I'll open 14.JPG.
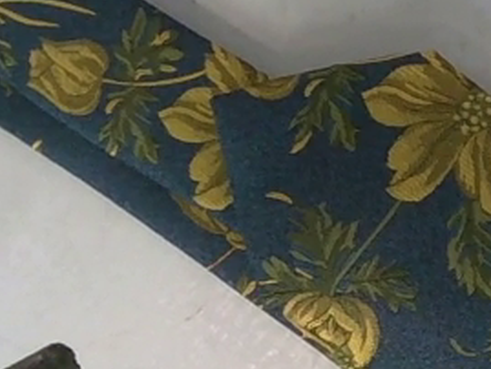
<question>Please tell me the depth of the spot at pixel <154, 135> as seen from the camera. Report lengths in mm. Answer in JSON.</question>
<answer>{"result_mm": 192}</answer>
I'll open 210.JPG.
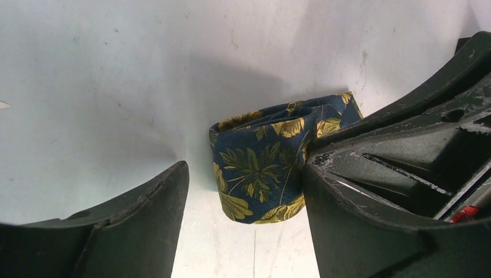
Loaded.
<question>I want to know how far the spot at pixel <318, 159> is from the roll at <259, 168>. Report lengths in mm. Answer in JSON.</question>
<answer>{"result_mm": 40}</answer>
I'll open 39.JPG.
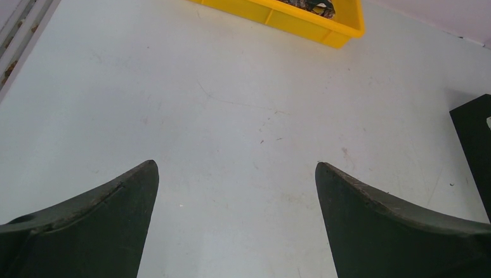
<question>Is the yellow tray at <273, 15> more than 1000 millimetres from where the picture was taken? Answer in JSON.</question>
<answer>{"result": false}</answer>
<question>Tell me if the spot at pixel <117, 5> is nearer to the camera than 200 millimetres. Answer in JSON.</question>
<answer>{"result": false}</answer>
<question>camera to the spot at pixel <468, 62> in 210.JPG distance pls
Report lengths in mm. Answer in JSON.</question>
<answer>{"result_mm": 135}</answer>
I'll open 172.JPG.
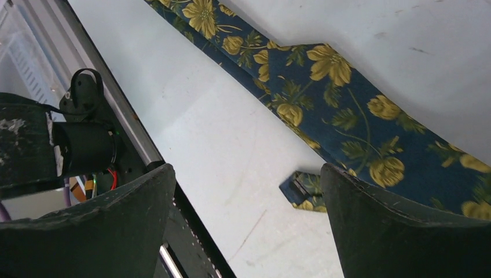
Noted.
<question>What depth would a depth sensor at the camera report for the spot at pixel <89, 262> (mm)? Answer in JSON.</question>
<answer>{"result_mm": 71}</answer>
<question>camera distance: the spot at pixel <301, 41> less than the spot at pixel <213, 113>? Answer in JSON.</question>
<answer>{"result": true}</answer>
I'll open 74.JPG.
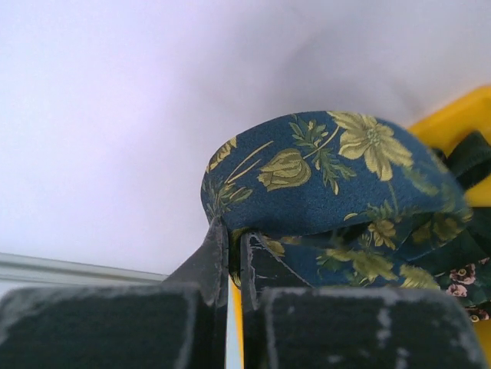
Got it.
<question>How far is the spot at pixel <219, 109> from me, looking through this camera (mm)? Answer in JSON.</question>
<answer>{"result_mm": 286}</answer>
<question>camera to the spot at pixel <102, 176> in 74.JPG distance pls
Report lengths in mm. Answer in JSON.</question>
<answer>{"result_mm": 339}</answer>
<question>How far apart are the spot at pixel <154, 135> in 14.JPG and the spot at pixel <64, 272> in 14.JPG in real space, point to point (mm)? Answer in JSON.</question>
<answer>{"result_mm": 53}</answer>
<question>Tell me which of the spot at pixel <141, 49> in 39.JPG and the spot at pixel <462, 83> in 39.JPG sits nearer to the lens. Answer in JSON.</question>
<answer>{"result": "spot at pixel <141, 49> in 39.JPG"}</answer>
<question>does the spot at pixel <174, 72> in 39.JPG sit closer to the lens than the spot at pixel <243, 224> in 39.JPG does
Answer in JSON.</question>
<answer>{"result": false}</answer>
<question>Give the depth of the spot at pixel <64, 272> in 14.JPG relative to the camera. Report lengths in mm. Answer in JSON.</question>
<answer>{"result_mm": 220}</answer>
